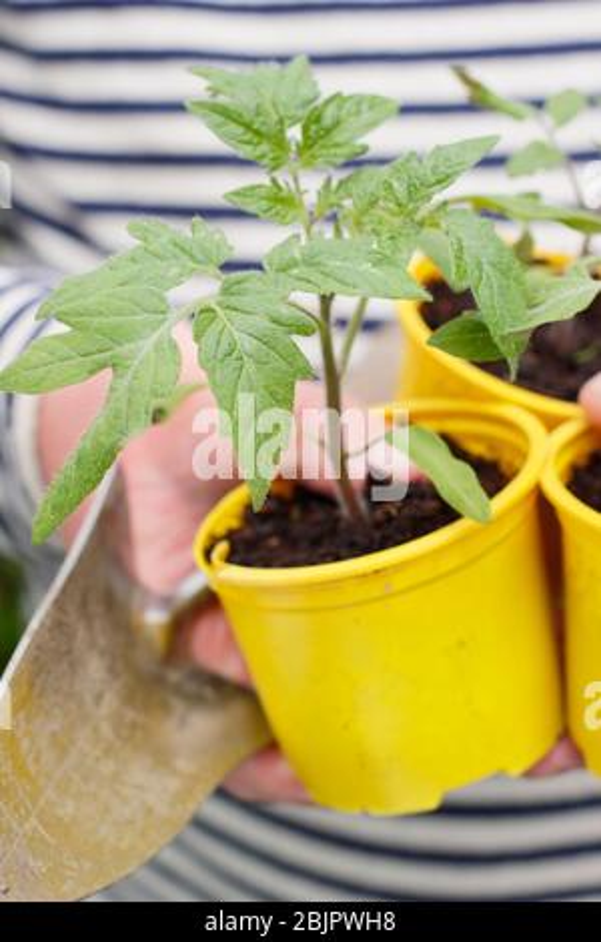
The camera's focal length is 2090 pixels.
Quick check: the yellow plastic pot @ (409, 642) wider than 2.5 inches? Reply YES or NO.
YES

What is the true 3D distance from the green leaf @ (253, 367) to the yellow plastic pot @ (409, 642) in inches?
4.2

Compute the real length of the rim of yellow pot @ (399, 552). Give it in inches.
3.5

What's the range from the camera to the rim of yellow pot @ (399, 552) in inches?
19.5

Seen from the camera, which is farther off, the green leaf @ (253, 367) or the yellow plastic pot @ (409, 642)?
yellow plastic pot

